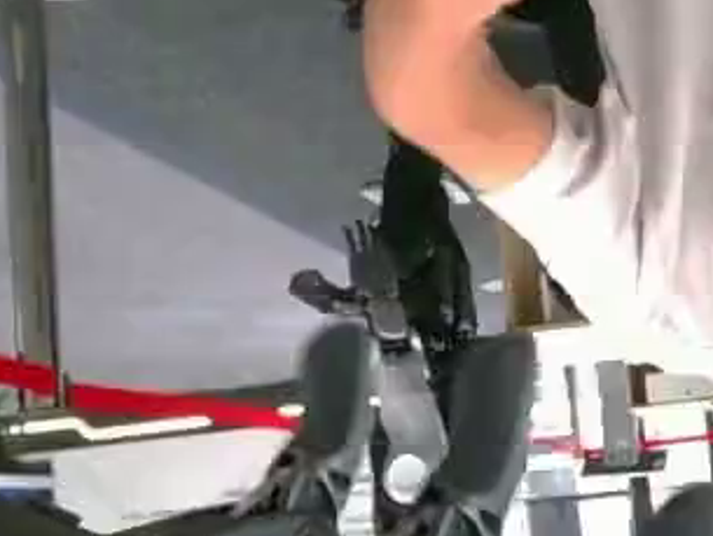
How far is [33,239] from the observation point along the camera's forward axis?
1.958m

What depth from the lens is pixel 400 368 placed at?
1791 mm

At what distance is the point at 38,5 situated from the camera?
81.62 inches

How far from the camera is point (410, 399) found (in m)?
1.763
